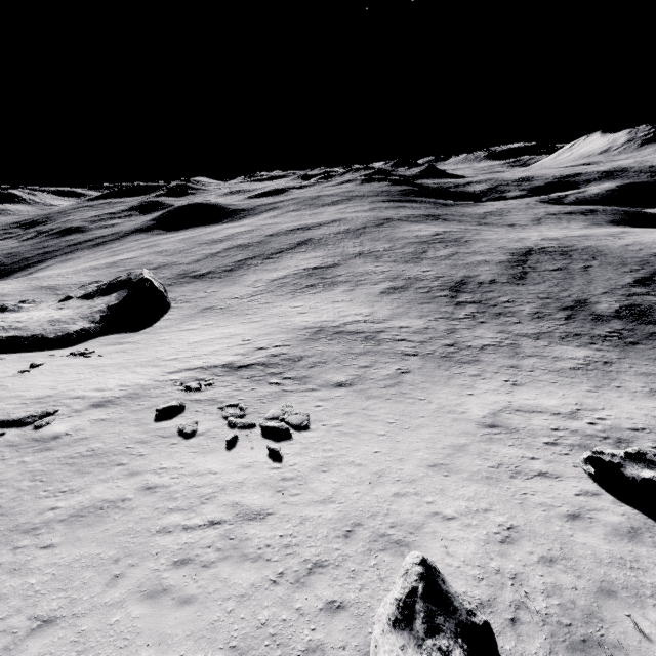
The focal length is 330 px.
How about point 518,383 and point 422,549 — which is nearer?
point 422,549

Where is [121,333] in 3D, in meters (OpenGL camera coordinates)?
(-22.16, -0.60, -35.19)

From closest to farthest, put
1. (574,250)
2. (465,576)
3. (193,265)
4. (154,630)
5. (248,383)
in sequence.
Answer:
1. (154,630)
2. (465,576)
3. (248,383)
4. (574,250)
5. (193,265)

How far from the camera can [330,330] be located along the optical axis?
28.1m

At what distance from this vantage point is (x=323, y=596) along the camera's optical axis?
7547 millimetres

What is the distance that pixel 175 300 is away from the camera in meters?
50.4

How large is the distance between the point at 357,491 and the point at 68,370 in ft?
72.1

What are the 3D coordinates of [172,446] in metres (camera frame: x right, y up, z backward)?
(-6.31, -4.81, -13.32)

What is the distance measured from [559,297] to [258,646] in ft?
128

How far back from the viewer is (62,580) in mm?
7859

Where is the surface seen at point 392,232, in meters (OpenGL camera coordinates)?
(13.78, 20.62, -70.56)

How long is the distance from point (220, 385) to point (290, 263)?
141 feet

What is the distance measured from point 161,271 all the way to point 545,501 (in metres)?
72.6

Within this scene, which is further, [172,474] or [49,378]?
[49,378]

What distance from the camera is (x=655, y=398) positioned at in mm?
19344

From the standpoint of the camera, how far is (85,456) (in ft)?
41.2

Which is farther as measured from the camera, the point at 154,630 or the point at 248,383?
the point at 248,383

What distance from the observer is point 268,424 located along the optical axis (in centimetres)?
1463

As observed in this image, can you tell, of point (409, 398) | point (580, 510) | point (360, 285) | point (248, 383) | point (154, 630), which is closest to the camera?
point (154, 630)

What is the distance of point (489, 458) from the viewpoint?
13102mm

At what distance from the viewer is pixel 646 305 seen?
3138cm

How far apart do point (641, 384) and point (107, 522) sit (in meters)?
28.6

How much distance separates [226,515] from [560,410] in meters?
17.1
